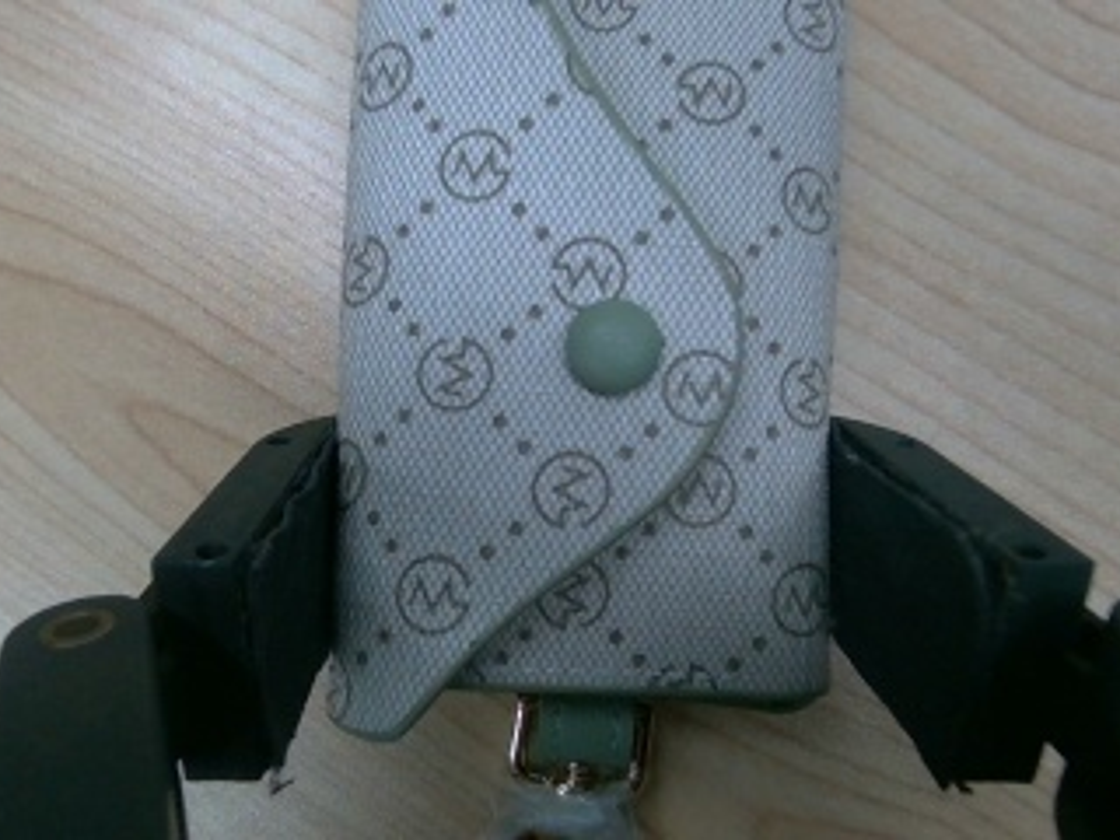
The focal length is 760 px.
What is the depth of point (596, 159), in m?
0.08
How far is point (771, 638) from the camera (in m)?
0.08
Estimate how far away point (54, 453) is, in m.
0.11
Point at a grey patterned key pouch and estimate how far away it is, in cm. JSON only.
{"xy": [593, 267], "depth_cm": 7.9}
